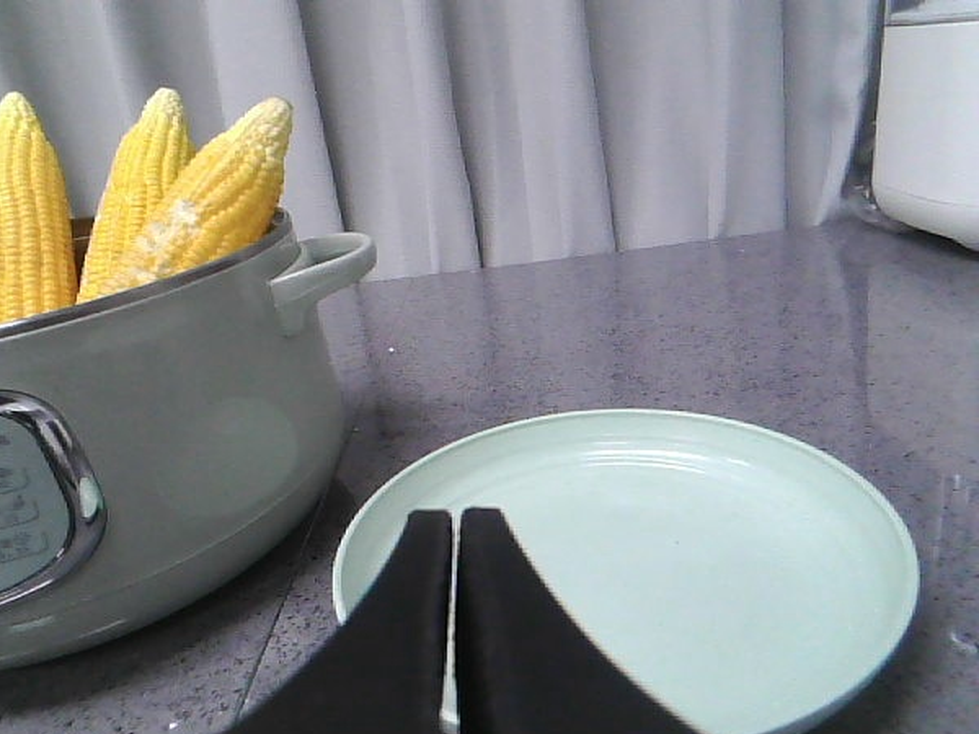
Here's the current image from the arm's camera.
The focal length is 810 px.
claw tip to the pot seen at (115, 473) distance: 19 cm
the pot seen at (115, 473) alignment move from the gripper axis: Left by 11 cm and down by 6 cm
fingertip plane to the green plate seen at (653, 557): 16 cm
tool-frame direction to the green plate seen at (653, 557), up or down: Down
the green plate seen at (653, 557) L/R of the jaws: Right
